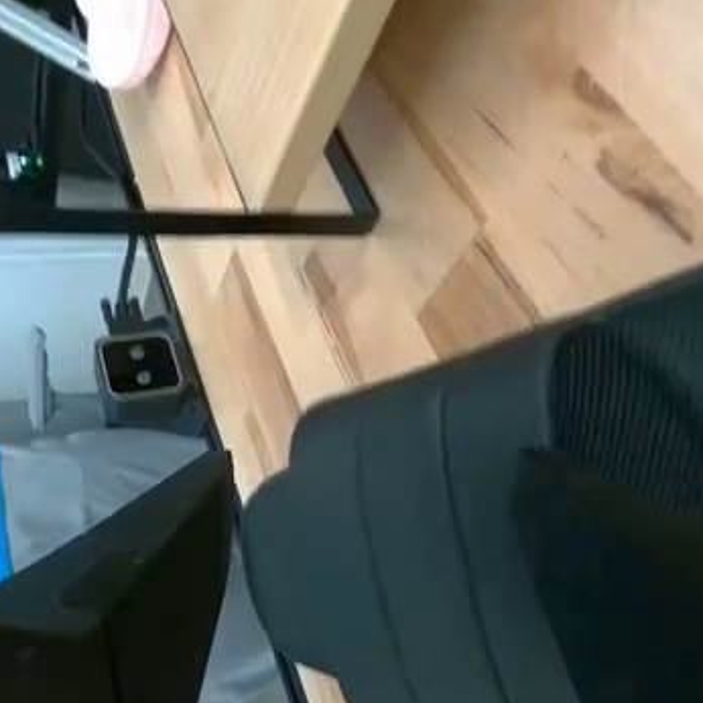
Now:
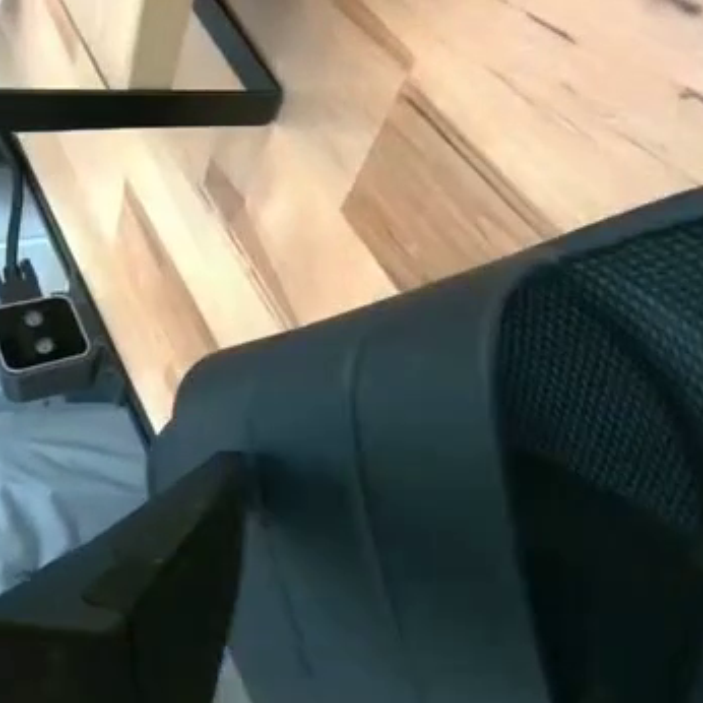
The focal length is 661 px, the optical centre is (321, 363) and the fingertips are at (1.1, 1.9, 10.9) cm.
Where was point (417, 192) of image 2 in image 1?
[480, 319]
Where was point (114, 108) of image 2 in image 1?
[246, 221]
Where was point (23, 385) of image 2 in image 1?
[121, 408]
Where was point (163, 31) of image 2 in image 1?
[296, 172]
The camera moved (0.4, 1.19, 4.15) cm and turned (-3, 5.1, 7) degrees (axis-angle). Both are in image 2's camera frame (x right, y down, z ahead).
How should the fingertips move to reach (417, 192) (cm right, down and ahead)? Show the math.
Match in image 1: (480, 319)
Lens distortion: small
Without the rotation = (480, 319) rotated by (3, -5.1, -7) degrees = (411, 270)
Disparity in y = 270 − 192 = 78 px
Pixels from centre = 270 − 363 = -93 px
Depth = (focal length × move down − pixels from centre × move ahead) / disparity = (661 × 1.19 − (-93) × 4.15) / 78 = (786.59 − (-385.95)) / 78 = 1172.54 / 78 = 15.0 cm
Right of the camera = (x − centre x) × depth / focal length = (417 − 321) × 15.0 / 661 = 2.2 cm
Down from the camera = (y − centre y) × depth / focal length = (192 − 363) × 15.0 / 661 = -3.9 cm
From the fingertips = (right, down, depth) − fingertips = (2.2, -3.9, 15.0) − (1.1, 1.9, 10.9) = (1.1, -5.8, 4.1) cm
If I closed now, would that point be between the fingertips? no
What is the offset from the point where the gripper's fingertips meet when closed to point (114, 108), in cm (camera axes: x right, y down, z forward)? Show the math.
Match in image 1: (246, 221)
Lens distortion: small
Without the rotation = (246, 221) rotated by (3, -5.1, -7) degrees = (165, 196)
Disparity in y = 196 − 108 = 88 px
Pixels from centre = 196 − 363 = -167 px
Depth = (focal length × move down − pixels from centre × move ahead) / disparity = (661 × 1.19 − (-167) × 4.15) / 88 = (786.59 − (-693.05)) / 88 = 1479.64 / 88 = 16.8 cm
Right of the camera = (x − centre x) × depth / focal length = (114 − 321) × 16.8 / 661 = -5.3 cm
Down from the camera = (y − centre y) × depth / focal length = (108 − 363) × 16.8 / 661 = -6.5 cm
From the fingertips = (right, down, depth) − fingertips = (-5.3, -6.5, 16.8) − (1.1, 1.9, 10.9) = (-6.4, -8.4, 5.9) cm
If I closed now, would that point be between the fingertips? no
